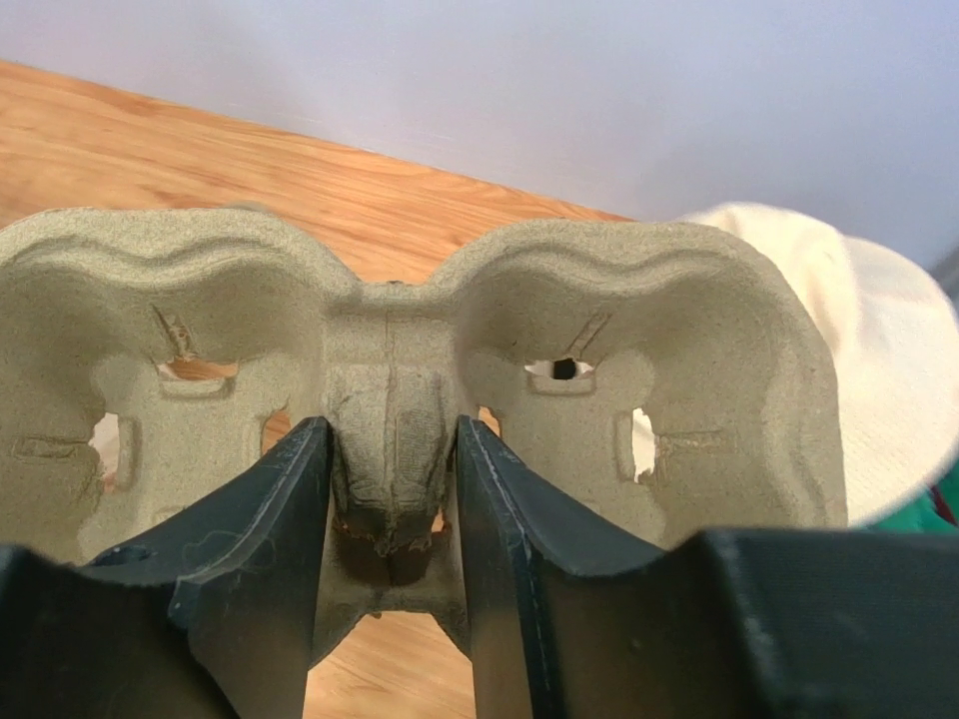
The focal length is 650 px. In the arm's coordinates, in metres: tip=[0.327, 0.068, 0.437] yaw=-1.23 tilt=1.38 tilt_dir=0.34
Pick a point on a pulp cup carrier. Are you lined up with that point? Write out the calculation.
Pulp cup carrier: at (361, 346)
Where the gripper would land if lowered straight down: (388, 431)
Gap right in the image ≈ -0.005 m
Gap up in the image ≈ 0.012 m
Image right, in the arm's axes = (cos(yaw), sin(yaw)) = (cos(-1.23), sin(-1.23)) = (0.334, -0.942)
Image up, in the arm's axes = (-sin(yaw), cos(yaw)) = (0.942, 0.334)
Move = gap right × image right + gap up × image up = -0.005 × (0.334, -0.942) + 0.012 × (0.942, 0.334) = (0.010, 0.009) m
Goal = tip + move = (0.327, 0.068) + (0.010, 0.009) = (0.337, 0.077) m
Length of the move = √(0.010² + 0.009²) = 0.013 m
Lined up (within 0.02 m)? 0.013 < 0.02, so yes
